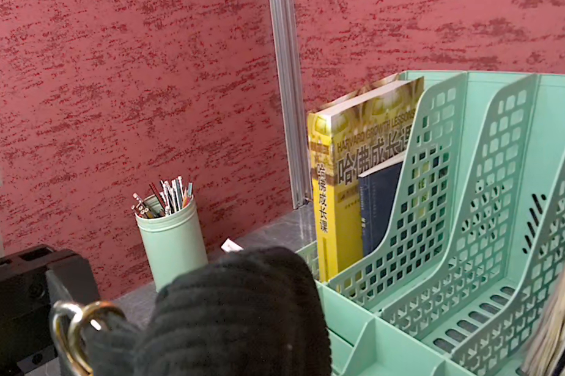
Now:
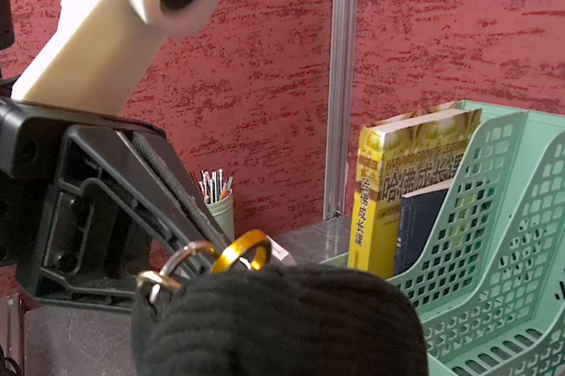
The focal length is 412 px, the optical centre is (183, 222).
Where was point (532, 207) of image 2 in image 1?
[485, 166]
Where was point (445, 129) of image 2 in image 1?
[390, 103]
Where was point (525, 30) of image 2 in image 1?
out of view
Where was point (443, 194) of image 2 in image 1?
[398, 167]
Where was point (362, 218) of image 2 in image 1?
[324, 204]
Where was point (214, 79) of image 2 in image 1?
[161, 86]
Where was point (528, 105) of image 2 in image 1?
[468, 66]
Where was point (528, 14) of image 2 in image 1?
out of view
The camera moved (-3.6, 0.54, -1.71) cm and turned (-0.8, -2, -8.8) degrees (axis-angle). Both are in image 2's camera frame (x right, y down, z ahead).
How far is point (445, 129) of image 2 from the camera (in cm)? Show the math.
In image 1: (390, 103)
Lens distortion: small, but non-square pixels can throw off triangulation
Estimated depth ≈ 54.1 cm
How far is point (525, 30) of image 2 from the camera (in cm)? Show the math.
In image 1: out of view, so can't triangulate
Estimated depth ≈ 54.1 cm
